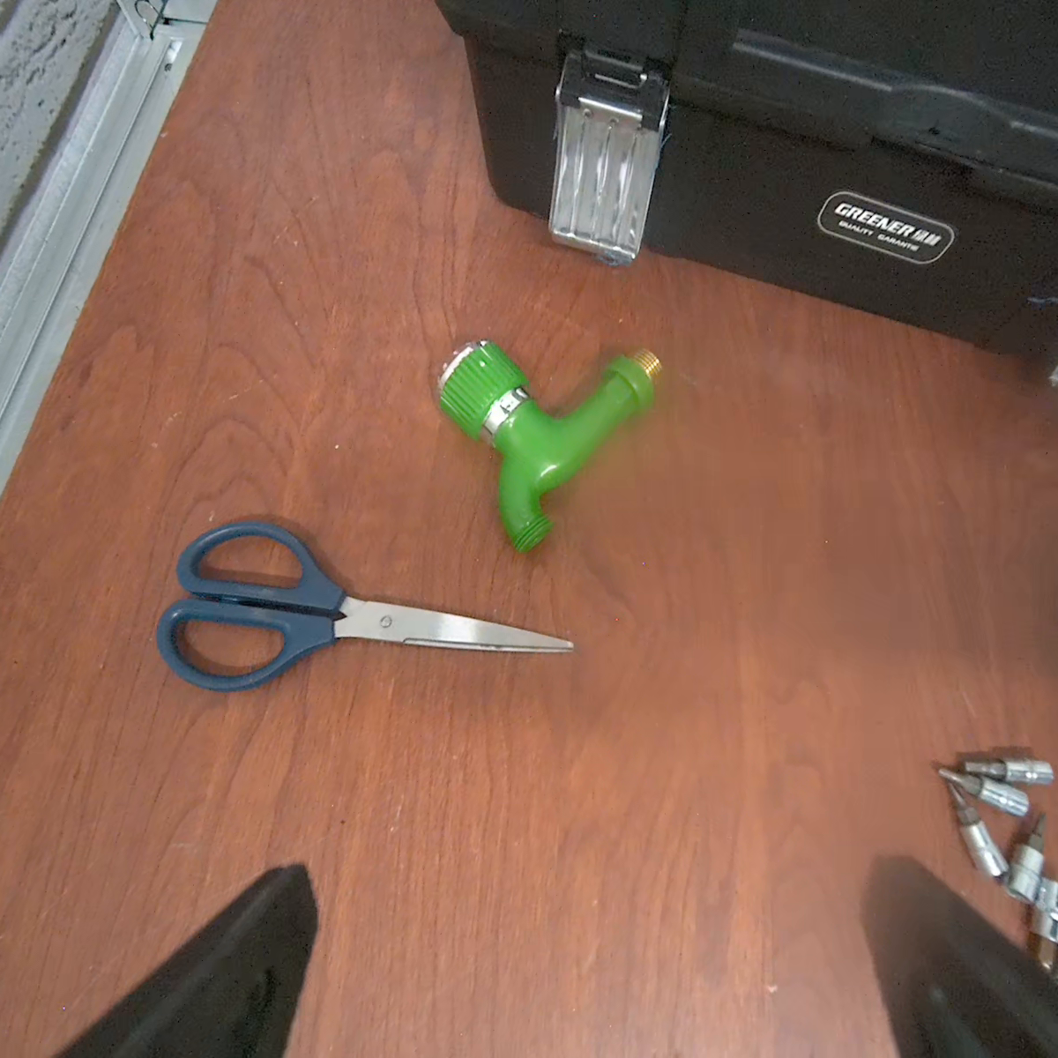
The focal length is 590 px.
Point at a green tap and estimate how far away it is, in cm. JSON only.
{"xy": [540, 430], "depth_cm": 26.2}
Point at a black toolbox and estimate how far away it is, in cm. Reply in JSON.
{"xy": [908, 137], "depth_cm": 22.8}
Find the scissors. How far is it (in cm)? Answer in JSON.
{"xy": [310, 622], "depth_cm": 24.4}
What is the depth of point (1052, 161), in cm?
22.2
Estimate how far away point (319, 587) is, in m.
0.25
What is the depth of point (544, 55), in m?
0.24
